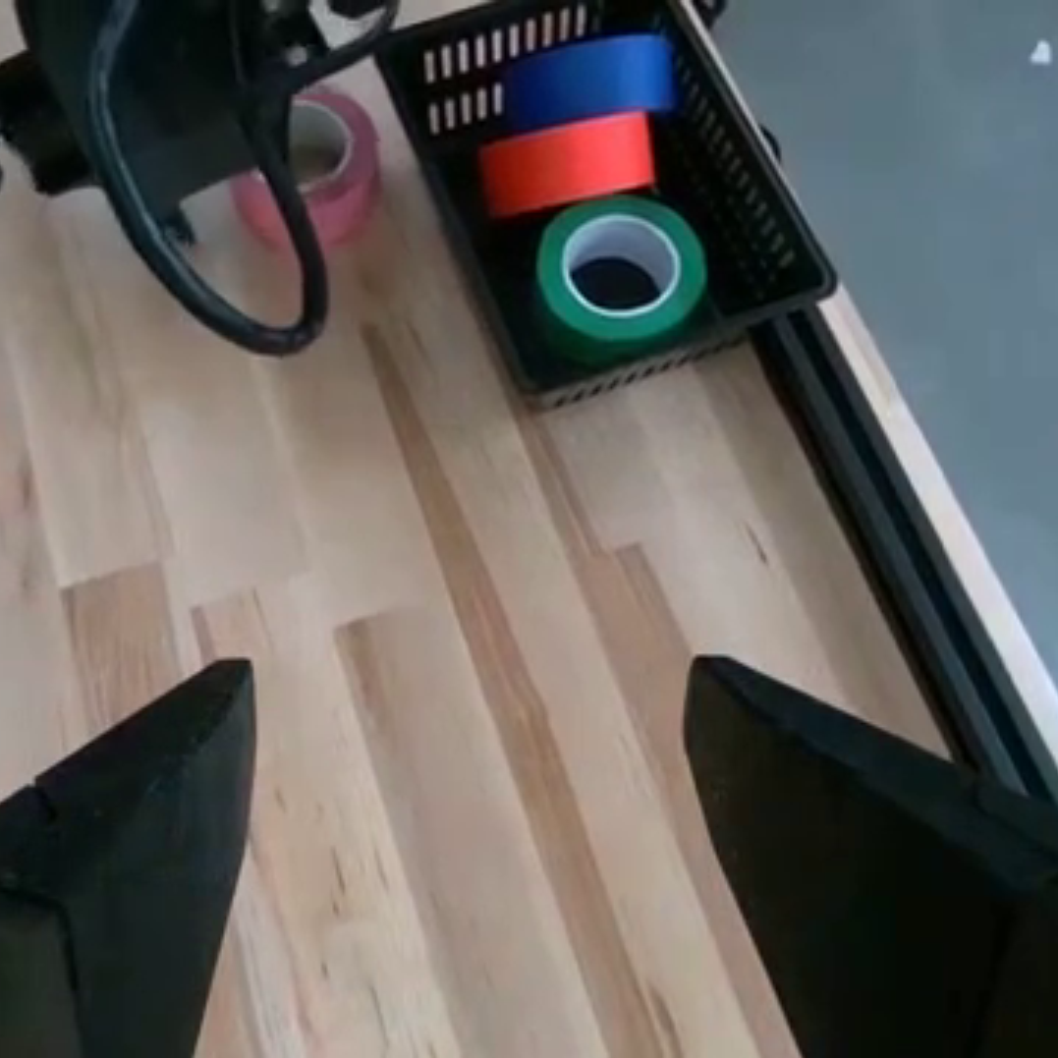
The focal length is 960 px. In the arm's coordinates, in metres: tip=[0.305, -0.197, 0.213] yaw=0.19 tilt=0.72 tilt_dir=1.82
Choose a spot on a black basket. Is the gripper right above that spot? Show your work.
Black basket: pixel (767, 219)
Going straight down, the gripper lands at: (455, 824)
Offset right in the picture ~ 0.110 m
Offset up in the picture ~ 0.197 m
Picture right, in the arm's axes = (cos(yaw), sin(yaw)) = (cos(0.19), sin(0.19)) = (0.982, 0.189)
Picture up, in the arm's axes = (-sin(yaw), cos(yaw)) = (-0.189, 0.982)
Move = offset right * picture right + offset up * picture up = 0.110 * (0.982, 0.189) + 0.197 * (-0.189, 0.982) = (0.071, 0.214) m
New position = tip + move = (0.305, -0.197) + (0.071, 0.214) = (0.376, 0.017) m
Distance to move = sqrt(0.071**2 + 0.214**2) = 0.225 m
Lined up (within 0.02 m)? 0.225 >= 0.02, so no
